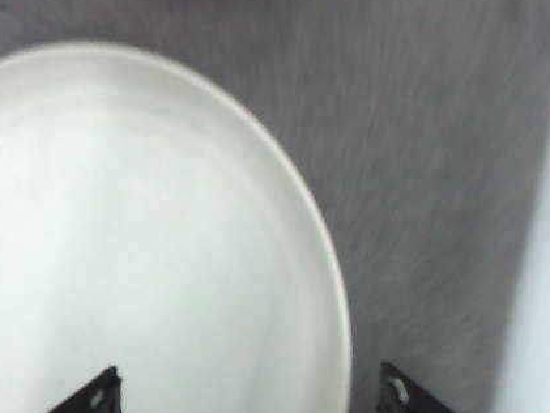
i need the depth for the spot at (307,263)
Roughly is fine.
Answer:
roughly 192 millimetres
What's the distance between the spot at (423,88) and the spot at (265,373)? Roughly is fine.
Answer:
roughly 105 millimetres
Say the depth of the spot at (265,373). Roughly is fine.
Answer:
roughly 193 millimetres
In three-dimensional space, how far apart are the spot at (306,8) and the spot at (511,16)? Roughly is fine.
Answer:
roughly 65 millimetres
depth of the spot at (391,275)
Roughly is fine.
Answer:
roughly 190 millimetres
